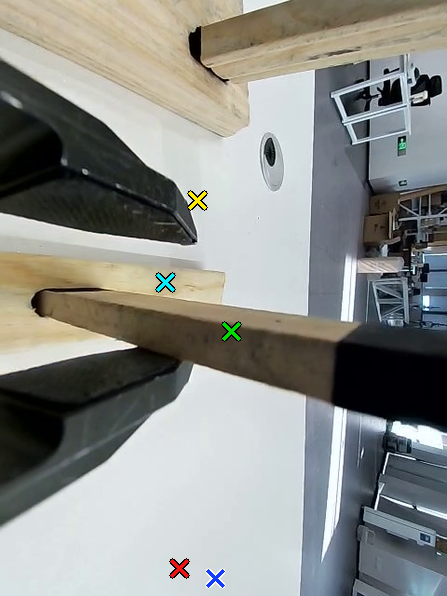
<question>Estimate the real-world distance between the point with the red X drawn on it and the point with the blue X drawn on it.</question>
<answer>about 63 mm</answer>
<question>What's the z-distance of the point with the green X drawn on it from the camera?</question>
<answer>about 61 mm</answer>
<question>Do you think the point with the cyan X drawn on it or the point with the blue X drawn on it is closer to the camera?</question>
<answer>the point with the cyan X drawn on it</answer>
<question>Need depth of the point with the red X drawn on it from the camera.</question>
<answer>about 202 mm</answer>
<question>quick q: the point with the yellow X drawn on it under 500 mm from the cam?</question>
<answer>yes</answer>
